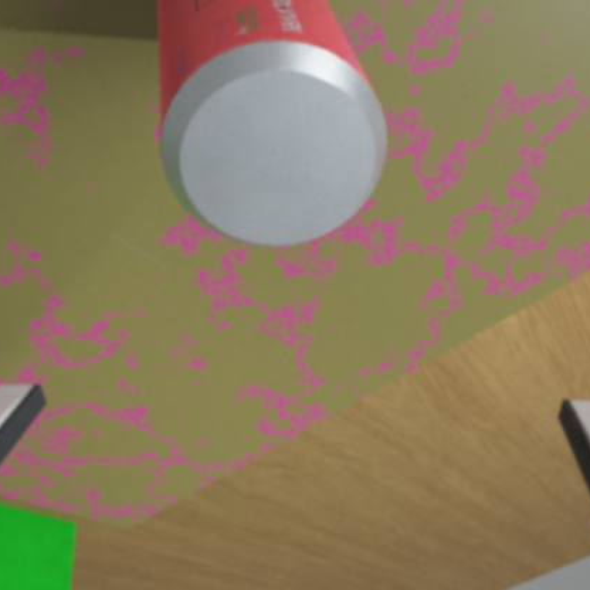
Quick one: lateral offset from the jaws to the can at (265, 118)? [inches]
My estimate is 0.4 in to the left.
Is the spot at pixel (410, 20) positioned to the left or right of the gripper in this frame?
Right, as far as I can tell.
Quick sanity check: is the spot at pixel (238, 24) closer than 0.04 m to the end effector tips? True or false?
false
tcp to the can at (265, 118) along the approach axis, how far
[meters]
0.049 m along the approach axis.
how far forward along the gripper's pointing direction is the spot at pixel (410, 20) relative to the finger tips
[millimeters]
The spot at pixel (410, 20) is 201 mm ahead.
